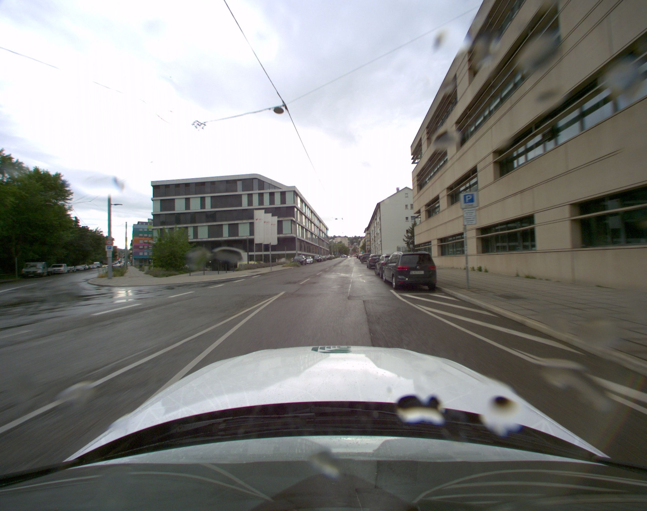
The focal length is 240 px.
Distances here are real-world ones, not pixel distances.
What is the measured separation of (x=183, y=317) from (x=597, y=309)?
32.9ft

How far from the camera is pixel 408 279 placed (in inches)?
393

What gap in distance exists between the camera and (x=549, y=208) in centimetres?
1045

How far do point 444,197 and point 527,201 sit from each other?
1075cm

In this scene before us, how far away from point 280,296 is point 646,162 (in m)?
11.9

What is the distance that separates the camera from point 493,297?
742 cm

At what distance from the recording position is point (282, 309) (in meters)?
7.13

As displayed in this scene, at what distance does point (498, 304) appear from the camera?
6.47 meters

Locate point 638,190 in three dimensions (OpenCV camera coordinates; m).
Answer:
(9.72, -1.96, 7.59)

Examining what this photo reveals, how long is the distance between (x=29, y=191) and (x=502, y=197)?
203ft

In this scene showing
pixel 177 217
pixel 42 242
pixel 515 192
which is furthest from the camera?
pixel 177 217

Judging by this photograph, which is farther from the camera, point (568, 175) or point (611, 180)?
point (568, 175)

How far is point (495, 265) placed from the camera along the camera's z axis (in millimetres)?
14451

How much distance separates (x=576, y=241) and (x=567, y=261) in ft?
2.58

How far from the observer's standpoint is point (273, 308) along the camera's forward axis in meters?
7.21

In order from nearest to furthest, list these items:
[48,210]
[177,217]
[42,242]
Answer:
1. [48,210]
2. [42,242]
3. [177,217]

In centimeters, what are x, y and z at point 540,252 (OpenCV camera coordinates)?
(964, -9, 1097)

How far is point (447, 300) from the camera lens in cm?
783

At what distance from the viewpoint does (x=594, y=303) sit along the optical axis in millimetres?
6014

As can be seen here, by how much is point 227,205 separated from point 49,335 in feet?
189

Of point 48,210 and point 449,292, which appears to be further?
point 48,210

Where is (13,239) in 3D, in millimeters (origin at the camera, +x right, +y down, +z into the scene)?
(-49394, -2301, 38036)

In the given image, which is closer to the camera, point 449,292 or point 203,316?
point 203,316
